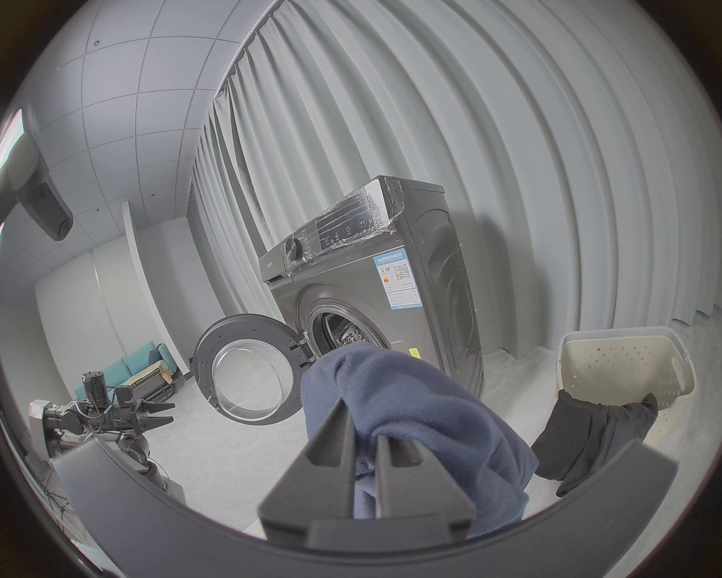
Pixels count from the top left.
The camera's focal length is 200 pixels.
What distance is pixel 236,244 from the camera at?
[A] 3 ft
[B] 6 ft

B

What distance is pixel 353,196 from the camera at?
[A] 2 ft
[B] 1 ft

B

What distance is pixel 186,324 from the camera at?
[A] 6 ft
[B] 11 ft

B

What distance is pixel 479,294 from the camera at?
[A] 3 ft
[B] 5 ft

A

